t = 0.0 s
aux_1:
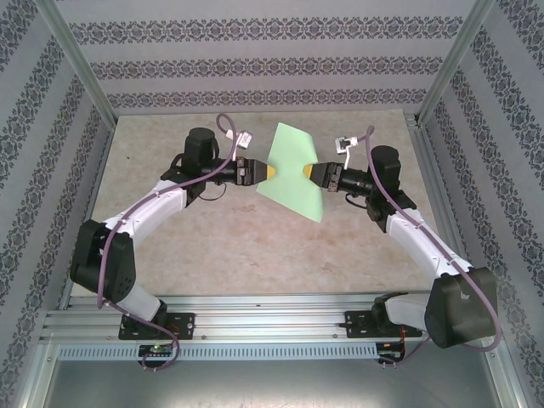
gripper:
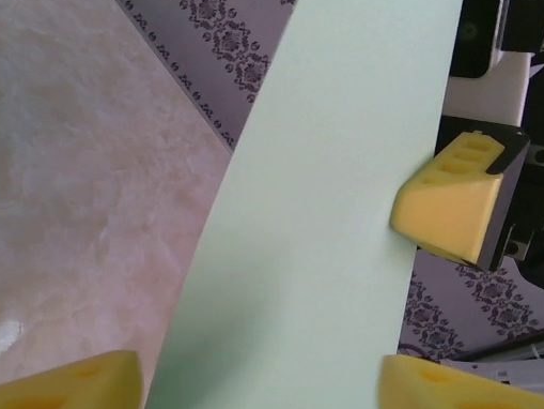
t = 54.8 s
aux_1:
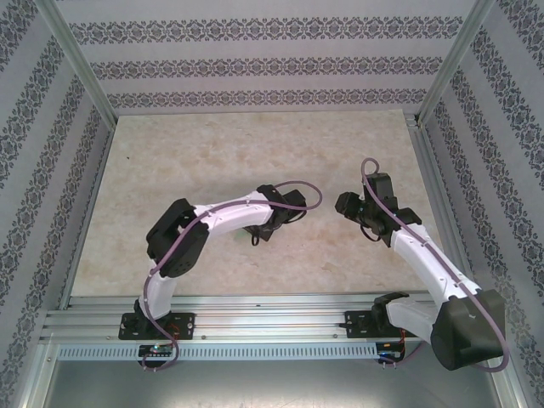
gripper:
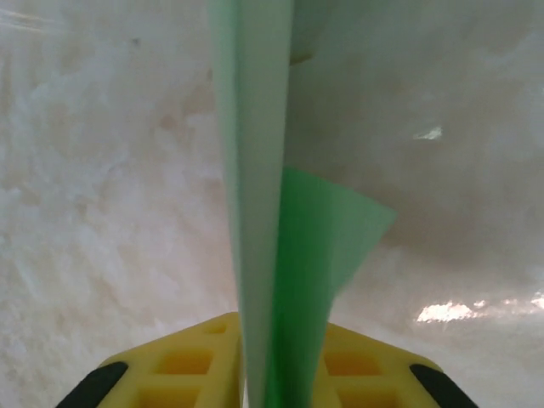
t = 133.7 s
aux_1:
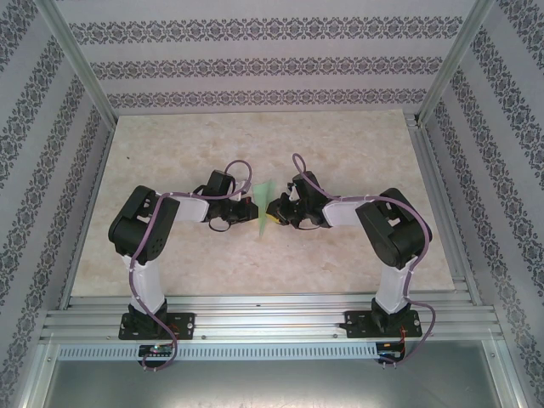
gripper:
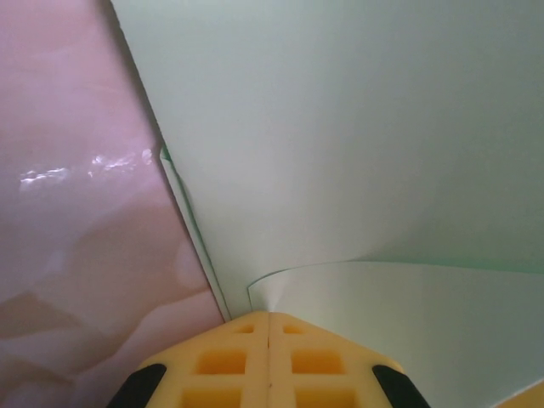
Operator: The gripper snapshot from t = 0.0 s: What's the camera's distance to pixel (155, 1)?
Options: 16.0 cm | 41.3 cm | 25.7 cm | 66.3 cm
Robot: 66.3 cm
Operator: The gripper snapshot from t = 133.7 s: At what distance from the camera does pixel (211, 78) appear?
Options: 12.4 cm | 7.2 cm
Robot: 7.2 cm
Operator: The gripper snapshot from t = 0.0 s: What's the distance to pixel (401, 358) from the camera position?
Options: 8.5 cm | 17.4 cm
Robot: 8.5 cm
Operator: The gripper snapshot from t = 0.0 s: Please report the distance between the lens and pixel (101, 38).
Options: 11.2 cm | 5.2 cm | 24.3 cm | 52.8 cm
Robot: 52.8 cm
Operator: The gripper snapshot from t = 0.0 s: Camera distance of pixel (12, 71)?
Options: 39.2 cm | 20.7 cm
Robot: 39.2 cm
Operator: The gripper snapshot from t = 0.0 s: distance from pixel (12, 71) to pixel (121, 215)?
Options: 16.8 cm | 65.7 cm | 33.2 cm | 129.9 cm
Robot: 16.8 cm
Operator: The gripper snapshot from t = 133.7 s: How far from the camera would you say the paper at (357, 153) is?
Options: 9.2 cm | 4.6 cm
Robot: 9.2 cm
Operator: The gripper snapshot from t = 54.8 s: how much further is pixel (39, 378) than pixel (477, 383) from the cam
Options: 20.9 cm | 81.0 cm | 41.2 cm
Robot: 20.9 cm
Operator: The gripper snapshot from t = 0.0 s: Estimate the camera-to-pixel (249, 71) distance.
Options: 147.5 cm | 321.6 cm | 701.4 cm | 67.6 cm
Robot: 67.6 cm
